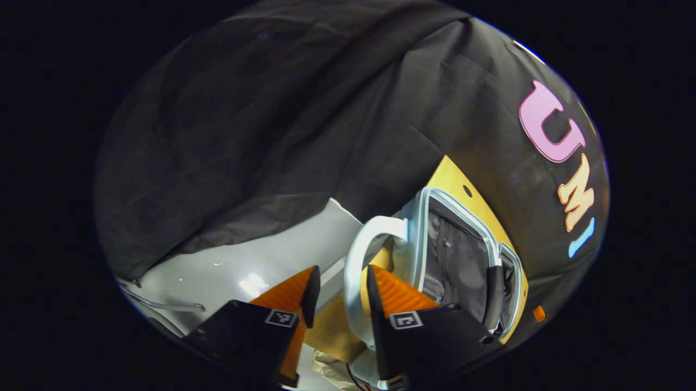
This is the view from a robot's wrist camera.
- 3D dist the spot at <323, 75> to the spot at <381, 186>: 64.1cm
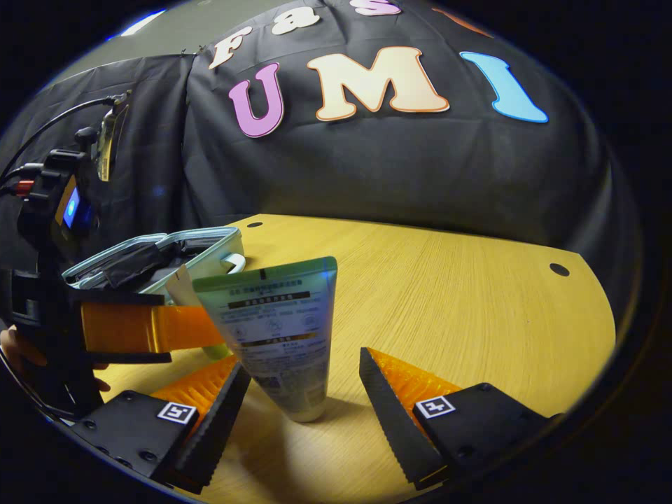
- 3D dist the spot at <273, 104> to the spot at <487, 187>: 69.0cm
